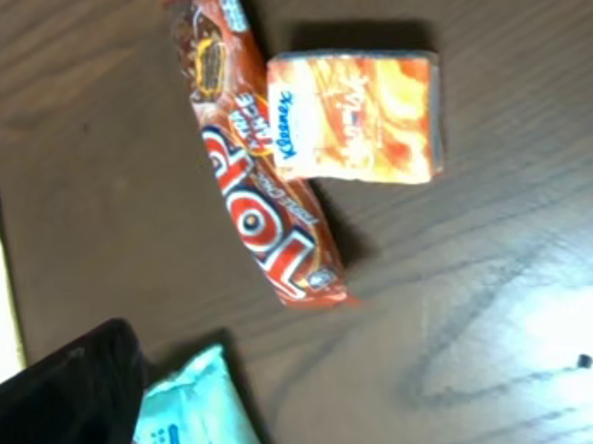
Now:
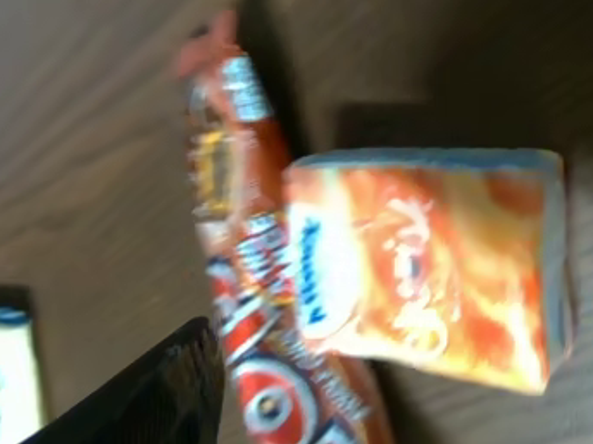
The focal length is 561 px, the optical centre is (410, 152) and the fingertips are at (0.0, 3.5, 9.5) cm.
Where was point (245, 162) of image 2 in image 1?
[234, 59]
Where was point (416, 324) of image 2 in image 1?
[354, 152]
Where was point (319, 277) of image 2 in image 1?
[292, 129]
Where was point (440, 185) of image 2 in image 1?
[371, 67]
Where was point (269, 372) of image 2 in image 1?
[251, 199]
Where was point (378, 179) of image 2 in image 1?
[332, 66]
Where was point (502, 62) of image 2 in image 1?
out of view
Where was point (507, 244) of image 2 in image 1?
[410, 99]
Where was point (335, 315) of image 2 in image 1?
[302, 152]
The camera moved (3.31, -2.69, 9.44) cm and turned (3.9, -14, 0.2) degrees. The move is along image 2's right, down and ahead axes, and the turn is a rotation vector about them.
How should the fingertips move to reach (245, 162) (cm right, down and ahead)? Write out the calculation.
Match in image 1: (234, 59)
Lens distortion: small
Corrected for the turn = (234, 59) rotated by (-3.9, 14, -0.2) degrees = (377, 102)
Shift in x = 377 - 245 = 132 px
Pixels from centre = 377 - 410 = -33 px
Depth = (focal length · move right - pixels from centre · move ahead) / shift = (561 · 3.31 - (-33) · 9.44) / 132 = (1856.91 - (-311.52)) / 132 = 2168.43 / 132 = 16.4 cm
Right of the camera = (x - centre x) · depth / focal length = (245 - 410) · 16.4 / 561 = -4.8 cm
Down from the camera = (y - centre y) · depth / focal length = (162 - 152) · 16.4 / 561 = 0.3 cm
Offset = (right, down, depth) - fingertips = (-4.8, 0.3, 16.4) - (0.0, 3.5, 9.5) = (-4.8, -3.2, 6.9) cm
Is that point where the fingertips would close? no
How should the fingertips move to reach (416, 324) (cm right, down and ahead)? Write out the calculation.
Match in image 1: (354, 152)
Lens distortion: small
Corrected for the turn = (354, 152) rotated by (-3.9, 14, -0.2) degrees = (492, 190)
Shift in y = 190 - 324 = -134 px
Pixels from centre = 190 - 152 = 38 px
Depth = (focal length · move down - pixels from centre · move ahead) / shift = (561 · (-2.69) - 38 · 9.44) / (-134) = (-1509.09 - 358.72) / (-134) = -1867.81 / (-134) = 13.9 cm
Right of the camera = (x - centre x) · depth / focal length = (416 - 410) · 13.9 / 561 = 0.1 cm
Down from the camera = (y - centre y) · depth / focal length = (324 - 152) · 13.9 / 561 = 4.3 cm
Offset = (right, down, depth) - fingertips = (0.1, 4.3, 13.9) - (0.0, 3.5, 9.5) = (0.1, 0.8, 4.4) cm
Is that point where the fingertips would close? no
